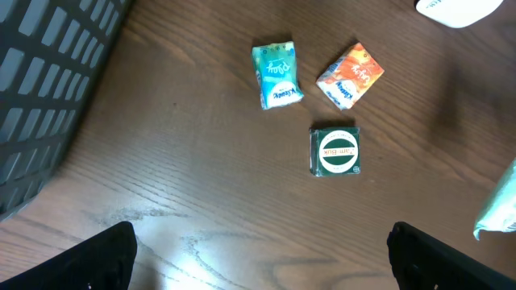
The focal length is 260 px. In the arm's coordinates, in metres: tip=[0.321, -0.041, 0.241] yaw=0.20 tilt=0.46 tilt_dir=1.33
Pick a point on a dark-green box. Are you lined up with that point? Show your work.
Dark-green box: at (334, 141)
Where the gripper would land: (219, 163)
Error right in the picture ~ 0.146 m
Error up in the picture ~ 0.030 m
Picture right, in the arm's axes = (cos(yaw), sin(yaw)) = (cos(0.20), sin(0.20)) = (0.980, 0.199)
Picture up, in the arm's axes = (-sin(yaw), cos(yaw)) = (-0.199, 0.980)
Move = error right * picture right + error up * picture up = 0.146 * (0.980, 0.199) + 0.030 * (-0.199, 0.980) = (0.137, 0.058) m
Target = tip + move = (0.321, -0.041) + (0.137, 0.058) = (0.458, 0.017) m
Distance to move = sqrt(0.137**2 + 0.058**2) = 0.149 m
Lined up (within 0.02 m)? 0.149 >= 0.02, so no
